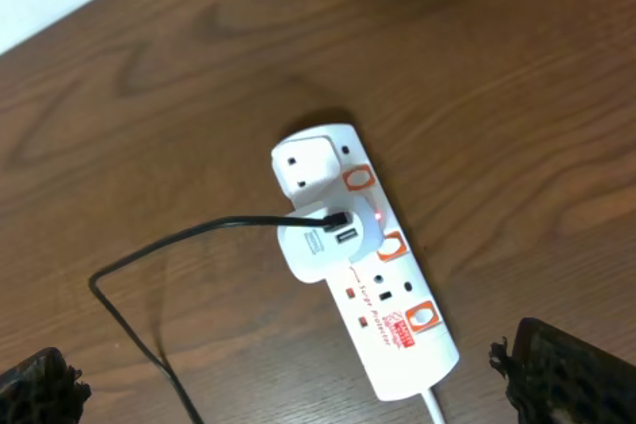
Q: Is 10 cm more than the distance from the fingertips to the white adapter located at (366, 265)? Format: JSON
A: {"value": false}
